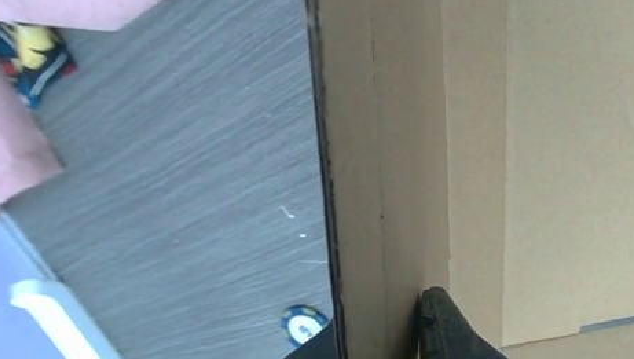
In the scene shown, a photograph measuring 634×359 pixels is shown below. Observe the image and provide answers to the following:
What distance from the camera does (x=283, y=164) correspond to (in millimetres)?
369

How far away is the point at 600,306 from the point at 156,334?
1.155ft

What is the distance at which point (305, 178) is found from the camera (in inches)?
14.44

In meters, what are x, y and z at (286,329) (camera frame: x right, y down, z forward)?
(-0.020, 0.107, 0.427)

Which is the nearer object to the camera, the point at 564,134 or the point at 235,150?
the point at 564,134

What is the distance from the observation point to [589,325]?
0.287 meters

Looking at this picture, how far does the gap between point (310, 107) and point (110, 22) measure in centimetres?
12.3

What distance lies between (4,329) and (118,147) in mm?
232

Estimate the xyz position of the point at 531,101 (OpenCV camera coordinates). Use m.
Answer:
(0.093, -0.034, 0.249)

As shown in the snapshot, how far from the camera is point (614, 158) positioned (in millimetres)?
254

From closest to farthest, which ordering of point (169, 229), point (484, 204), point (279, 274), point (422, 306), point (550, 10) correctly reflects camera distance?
point (422, 306) → point (550, 10) → point (484, 204) → point (279, 274) → point (169, 229)

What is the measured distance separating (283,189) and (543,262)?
16.8cm

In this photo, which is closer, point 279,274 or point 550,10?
point 550,10

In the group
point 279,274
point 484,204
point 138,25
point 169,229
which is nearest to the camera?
point 484,204

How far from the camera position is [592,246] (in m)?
0.270

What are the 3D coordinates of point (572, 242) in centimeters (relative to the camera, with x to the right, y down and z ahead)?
(12.3, 3.0, 27.0)

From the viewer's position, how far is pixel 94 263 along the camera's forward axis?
0.490m

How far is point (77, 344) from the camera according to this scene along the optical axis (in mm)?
515

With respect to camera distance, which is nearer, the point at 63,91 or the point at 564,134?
the point at 564,134

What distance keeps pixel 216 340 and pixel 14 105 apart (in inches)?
8.46

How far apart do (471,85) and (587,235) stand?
0.094 metres

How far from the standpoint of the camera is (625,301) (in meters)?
0.279

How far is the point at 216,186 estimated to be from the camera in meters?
0.401
